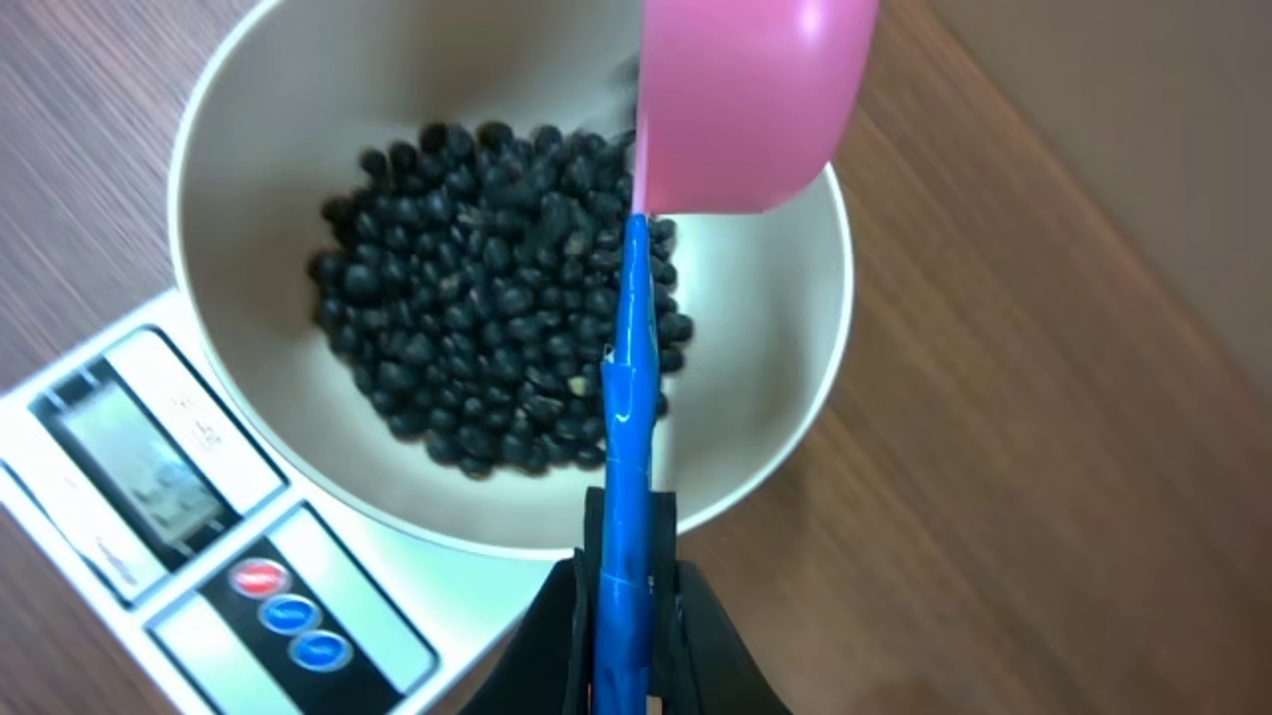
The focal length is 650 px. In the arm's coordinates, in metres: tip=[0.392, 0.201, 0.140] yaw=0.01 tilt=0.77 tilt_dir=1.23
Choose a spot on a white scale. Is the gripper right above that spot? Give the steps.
White scale: at (285, 608)
Where the gripper would land: (628, 593)
Offset right in the image ≈ -0.066 m
Offset up in the image ≈ -0.013 m
Image right, in the arm's axes = (cos(yaw), sin(yaw)) = (cos(0.01), sin(0.01)) = (1.000, 0.010)
Image up, in the arm's axes = (-sin(yaw), cos(yaw)) = (-0.010, 1.000)
Move = offset right · image right + offset up · image up = -0.066 · (1.000, 0.010) + (-0.013) · (-0.010, 1.000) = (-0.066, -0.014) m
Target = tip + move = (0.392, 0.201) + (-0.066, -0.014) = (0.326, 0.187) m
Distance to move = √((-0.066)² + (-0.014)²) = 0.067 m
Lined up (within 0.02 m)? 0.067 ≥ 0.02, so no
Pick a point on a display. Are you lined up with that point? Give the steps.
Display: at (169, 497)
Where the gripper would land: (628, 593)
Offset right in the image ≈ -0.103 m
Offset up in the image ≈ 0.019 m
Image right, in the arm's axes = (cos(yaw), sin(yaw)) = (cos(0.01), sin(0.01)) = (1.000, 0.010)
Image up, in the arm's axes = (-sin(yaw), cos(yaw)) = (-0.010, 1.000)
Move = offset right · image right + offset up · image up = -0.103 · (1.000, 0.010) + 0.019 · (-0.010, 1.000) = (-0.103, 0.018) m
Target = tip + move = (0.392, 0.201) + (-0.103, 0.018) = (0.289, 0.219) m
Distance to move = √((-0.103)² + 0.018²) = 0.105 m
Lined up (within 0.02 m)? 0.105 ≥ 0.02, so no
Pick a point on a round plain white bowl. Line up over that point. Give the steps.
Round plain white bowl: at (332, 72)
Where the gripper would land: (628, 593)
Offset right in the image ≈ -0.065 m
Offset up in the image ≈ 0.131 m
Image right, in the arm's axes = (cos(yaw), sin(yaw)) = (cos(0.01), sin(0.01)) = (1.000, 0.010)
Image up, in the arm's axes = (-sin(yaw), cos(yaw)) = (-0.010, 1.000)
Move = offset right · image right + offset up · image up = -0.065 · (1.000, 0.010) + 0.131 · (-0.010, 1.000) = (-0.066, 0.130) m
Target = tip + move = (0.392, 0.201) + (-0.066, 0.130) = (0.326, 0.331) m
Distance to move = √((-0.066)² + 0.130²) = 0.146 m
Lined up before the move (within 0.02 m)? 0.146 ≥ 0.02, so no
